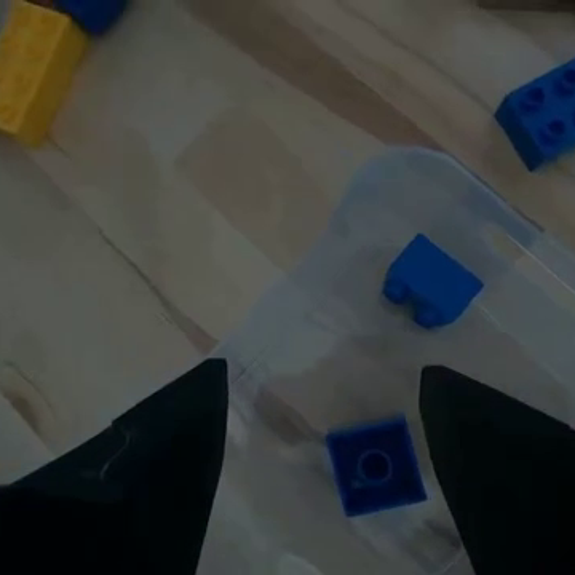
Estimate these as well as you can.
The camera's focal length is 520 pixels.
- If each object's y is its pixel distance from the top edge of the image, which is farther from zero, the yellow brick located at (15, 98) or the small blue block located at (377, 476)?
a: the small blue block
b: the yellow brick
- a: the small blue block
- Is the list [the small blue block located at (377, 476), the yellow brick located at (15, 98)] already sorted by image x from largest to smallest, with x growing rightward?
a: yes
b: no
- a: yes
